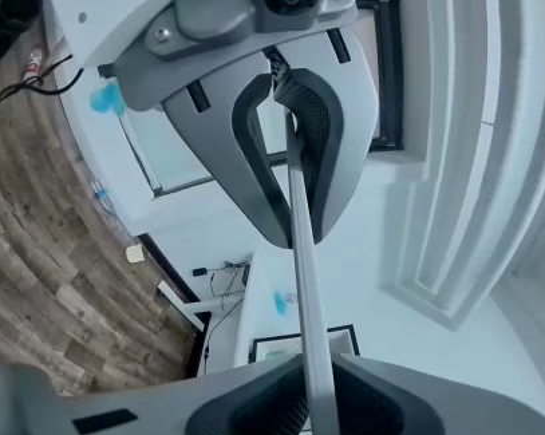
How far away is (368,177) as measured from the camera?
859 millimetres

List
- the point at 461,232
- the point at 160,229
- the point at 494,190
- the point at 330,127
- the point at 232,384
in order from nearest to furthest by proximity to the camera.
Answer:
the point at 232,384, the point at 330,127, the point at 494,190, the point at 461,232, the point at 160,229

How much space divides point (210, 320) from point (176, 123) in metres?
1.545

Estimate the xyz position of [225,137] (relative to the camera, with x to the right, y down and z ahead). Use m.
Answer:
(-0.023, -0.038, 0.098)

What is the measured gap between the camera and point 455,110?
0.643m

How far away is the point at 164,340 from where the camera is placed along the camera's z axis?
1107mm

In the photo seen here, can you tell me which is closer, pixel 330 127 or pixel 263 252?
pixel 330 127

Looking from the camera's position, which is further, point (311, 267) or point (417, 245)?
point (417, 245)

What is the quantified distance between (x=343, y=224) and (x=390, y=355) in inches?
33.22

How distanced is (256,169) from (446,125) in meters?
1.034

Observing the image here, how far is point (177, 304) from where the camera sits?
4.186 feet

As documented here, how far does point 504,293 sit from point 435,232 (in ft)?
2.949

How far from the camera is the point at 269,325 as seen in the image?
3.376 feet

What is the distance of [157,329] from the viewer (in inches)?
43.01

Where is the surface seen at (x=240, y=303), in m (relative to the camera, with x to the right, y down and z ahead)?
(-0.209, 0.508, 1.167)

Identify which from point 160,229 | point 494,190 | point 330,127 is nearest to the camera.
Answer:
point 330,127

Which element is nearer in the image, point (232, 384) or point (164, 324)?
point (232, 384)

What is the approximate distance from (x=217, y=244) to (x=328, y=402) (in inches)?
45.19

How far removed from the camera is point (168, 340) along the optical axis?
44.77 inches

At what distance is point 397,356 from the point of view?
0.847 m

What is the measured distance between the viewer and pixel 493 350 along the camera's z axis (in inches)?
23.31

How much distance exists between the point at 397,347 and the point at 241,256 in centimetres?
109.9

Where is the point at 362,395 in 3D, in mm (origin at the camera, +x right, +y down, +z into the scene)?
(33, 72, 56)
